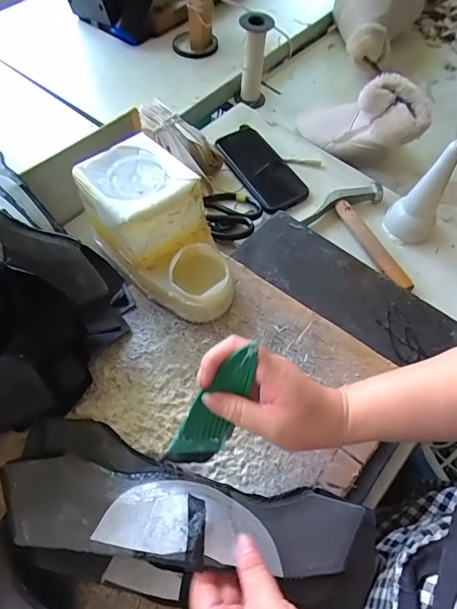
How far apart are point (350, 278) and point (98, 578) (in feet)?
1.39

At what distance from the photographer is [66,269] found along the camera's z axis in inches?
16.15

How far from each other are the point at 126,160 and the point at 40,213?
0.13 meters

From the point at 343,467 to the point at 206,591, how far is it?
0.605 ft

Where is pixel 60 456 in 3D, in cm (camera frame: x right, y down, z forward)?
(-15.1, 13.7, 37.6)

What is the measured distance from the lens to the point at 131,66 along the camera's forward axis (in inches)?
31.72

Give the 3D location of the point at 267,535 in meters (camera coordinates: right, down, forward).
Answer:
(0.035, 0.202, 0.365)

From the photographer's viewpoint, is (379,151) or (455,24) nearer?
(379,151)

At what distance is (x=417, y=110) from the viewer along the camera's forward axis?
1.933ft

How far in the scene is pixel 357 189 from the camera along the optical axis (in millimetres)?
618

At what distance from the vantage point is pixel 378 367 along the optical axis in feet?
1.59

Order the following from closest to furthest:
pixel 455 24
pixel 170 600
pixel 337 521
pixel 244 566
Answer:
pixel 244 566
pixel 170 600
pixel 337 521
pixel 455 24

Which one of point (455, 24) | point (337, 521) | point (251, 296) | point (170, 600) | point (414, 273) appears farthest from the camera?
point (455, 24)

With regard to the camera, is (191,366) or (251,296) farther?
(251,296)

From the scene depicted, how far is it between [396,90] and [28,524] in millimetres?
672

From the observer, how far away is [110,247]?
52.5cm

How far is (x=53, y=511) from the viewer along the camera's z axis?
0.34 m

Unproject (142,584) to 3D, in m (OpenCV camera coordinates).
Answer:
(-0.075, 0.242, 0.358)

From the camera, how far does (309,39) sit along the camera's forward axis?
84.4 centimetres

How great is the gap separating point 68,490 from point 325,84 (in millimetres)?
808

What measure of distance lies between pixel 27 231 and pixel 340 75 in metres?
0.68

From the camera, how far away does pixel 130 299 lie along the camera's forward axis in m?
0.52

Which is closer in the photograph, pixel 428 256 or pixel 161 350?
pixel 161 350
